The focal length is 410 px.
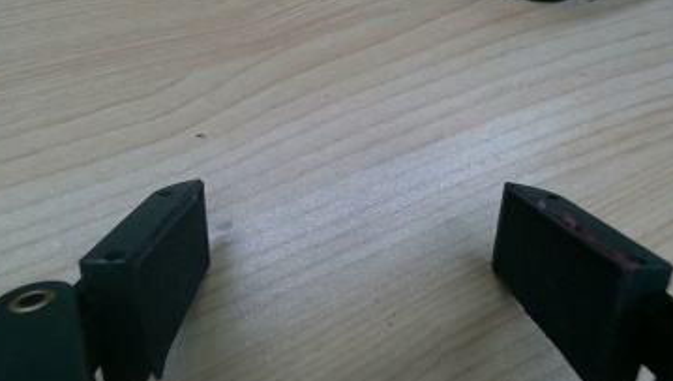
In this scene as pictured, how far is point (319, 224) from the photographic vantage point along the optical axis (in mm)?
113

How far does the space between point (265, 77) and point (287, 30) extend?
0.023 metres

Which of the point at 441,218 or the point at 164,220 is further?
the point at 441,218

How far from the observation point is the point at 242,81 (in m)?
0.133

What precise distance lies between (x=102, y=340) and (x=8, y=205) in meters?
0.077

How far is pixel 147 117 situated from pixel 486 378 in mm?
119

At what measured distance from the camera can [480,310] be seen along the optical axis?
0.105 m

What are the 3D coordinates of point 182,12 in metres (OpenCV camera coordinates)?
(-0.057, -0.066, 0.147)

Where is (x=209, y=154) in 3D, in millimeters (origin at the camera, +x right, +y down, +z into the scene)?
(-38, -11, 120)

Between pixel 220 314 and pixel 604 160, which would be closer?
pixel 220 314

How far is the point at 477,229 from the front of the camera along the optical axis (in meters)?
0.115

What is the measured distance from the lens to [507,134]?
0.130 meters

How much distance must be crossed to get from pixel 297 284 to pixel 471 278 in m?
0.045

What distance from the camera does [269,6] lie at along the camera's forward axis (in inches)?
5.92

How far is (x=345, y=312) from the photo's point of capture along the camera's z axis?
0.336ft

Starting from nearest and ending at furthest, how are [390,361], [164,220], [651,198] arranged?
[164,220], [390,361], [651,198]

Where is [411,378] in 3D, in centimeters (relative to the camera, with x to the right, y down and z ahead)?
(1.7, 4.4, 9.7)

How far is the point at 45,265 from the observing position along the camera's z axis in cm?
10.2

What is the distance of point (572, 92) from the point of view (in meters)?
0.140

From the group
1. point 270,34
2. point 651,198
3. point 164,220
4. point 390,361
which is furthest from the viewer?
point 270,34

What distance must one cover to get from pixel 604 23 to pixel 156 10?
0.550 ft

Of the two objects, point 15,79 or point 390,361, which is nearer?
point 390,361

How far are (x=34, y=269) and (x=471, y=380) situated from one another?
0.113 metres
